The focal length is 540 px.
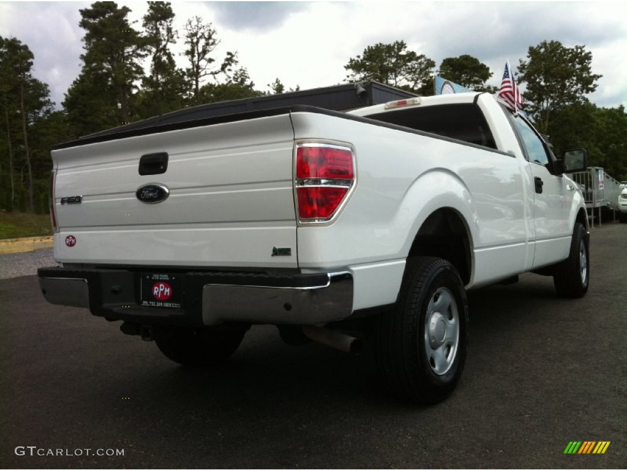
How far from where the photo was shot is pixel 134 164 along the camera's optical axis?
290 cm

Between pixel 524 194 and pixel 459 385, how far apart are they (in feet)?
5.71

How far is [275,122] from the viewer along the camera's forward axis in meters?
2.43

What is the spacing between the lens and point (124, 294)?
286 centimetres

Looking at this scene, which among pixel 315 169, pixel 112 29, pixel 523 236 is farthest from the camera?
pixel 112 29

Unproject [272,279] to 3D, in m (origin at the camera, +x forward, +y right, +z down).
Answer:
(2.34, -0.18, 0.19)

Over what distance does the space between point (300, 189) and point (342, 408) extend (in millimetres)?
1406

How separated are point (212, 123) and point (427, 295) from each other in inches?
56.9

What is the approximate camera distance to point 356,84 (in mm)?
12203

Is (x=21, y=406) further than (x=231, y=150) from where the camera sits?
Yes

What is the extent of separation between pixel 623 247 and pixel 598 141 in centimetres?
5282

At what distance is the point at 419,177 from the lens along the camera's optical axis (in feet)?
9.72

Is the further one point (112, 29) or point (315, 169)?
point (112, 29)

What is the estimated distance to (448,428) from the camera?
2.75 m

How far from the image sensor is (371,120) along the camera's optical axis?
2705mm

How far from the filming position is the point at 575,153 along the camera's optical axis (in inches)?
208

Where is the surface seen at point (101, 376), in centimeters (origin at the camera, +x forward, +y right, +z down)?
(395, -155, 104)

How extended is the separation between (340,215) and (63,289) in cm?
171

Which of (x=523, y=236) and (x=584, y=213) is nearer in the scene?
(x=523, y=236)

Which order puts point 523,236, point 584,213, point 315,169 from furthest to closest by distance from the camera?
point 584,213, point 523,236, point 315,169

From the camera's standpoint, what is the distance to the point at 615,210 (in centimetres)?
2186

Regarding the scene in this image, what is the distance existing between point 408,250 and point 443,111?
2.18 m

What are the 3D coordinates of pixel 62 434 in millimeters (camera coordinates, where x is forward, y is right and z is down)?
(2887, -1344, 1069)
